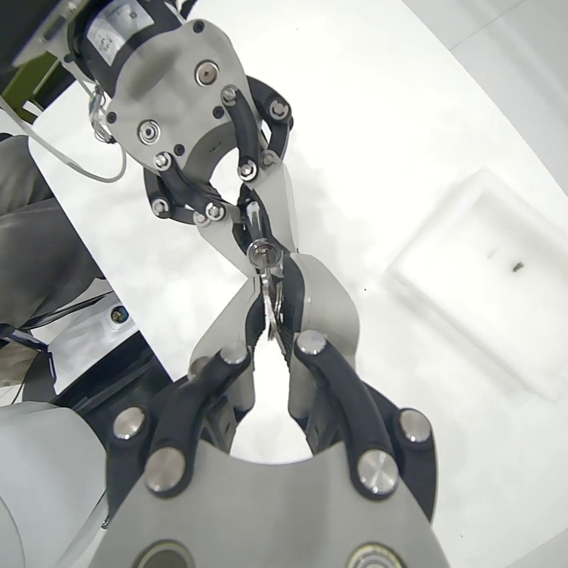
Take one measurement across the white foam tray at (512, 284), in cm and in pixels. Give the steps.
Actual span ≈ 19.1 cm
Opposite edges: (458, 348), (559, 227)
Apparent span = √((559 - 458)² + (348 - 227)²) = 158 px
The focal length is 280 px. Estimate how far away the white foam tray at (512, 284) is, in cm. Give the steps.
Distance = focal length × actual span / apparent span = 280 × 19.1 / 158 = 33.8 cm
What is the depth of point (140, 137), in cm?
14.0
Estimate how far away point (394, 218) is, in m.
0.383
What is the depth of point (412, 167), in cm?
37.9
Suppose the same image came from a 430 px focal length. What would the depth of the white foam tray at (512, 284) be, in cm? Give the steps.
Distance = focal length × actual span / apparent span = 430 × 19.1 / 158 = 52.0 cm
